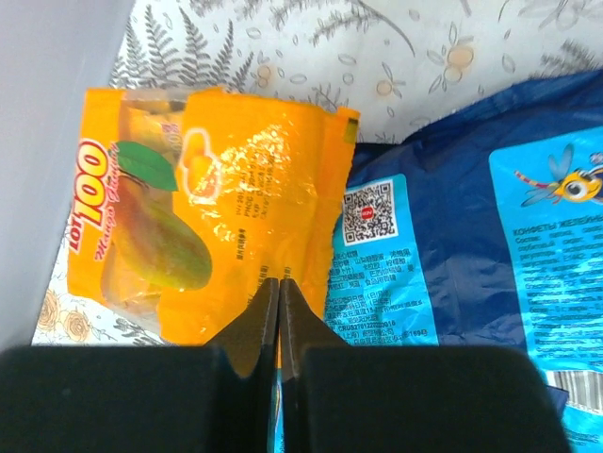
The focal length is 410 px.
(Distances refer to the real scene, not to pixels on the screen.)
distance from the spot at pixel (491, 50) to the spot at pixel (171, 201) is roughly 18.4 cm
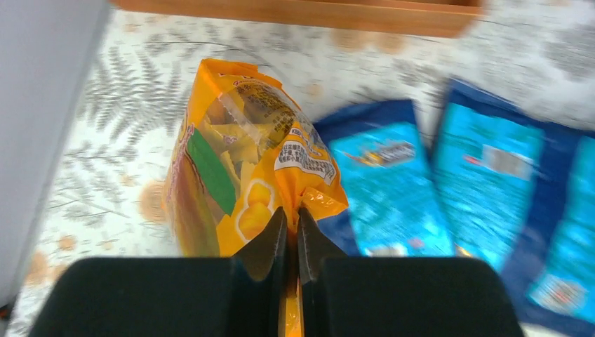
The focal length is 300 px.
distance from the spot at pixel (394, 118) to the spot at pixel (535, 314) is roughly 21.6 cm
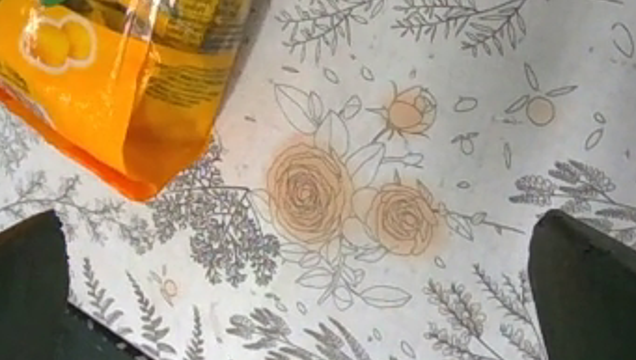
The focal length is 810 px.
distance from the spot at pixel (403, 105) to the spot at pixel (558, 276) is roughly 15.8 cm
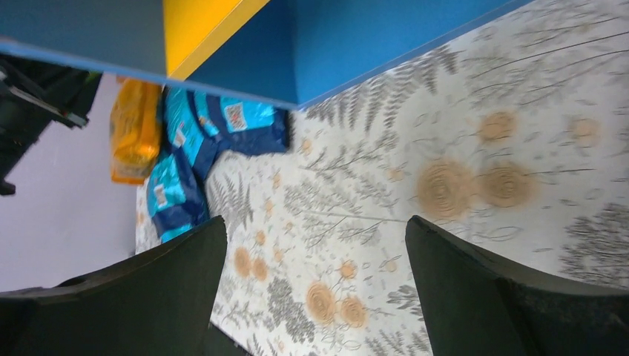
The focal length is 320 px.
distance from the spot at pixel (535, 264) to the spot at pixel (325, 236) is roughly 17.8 cm
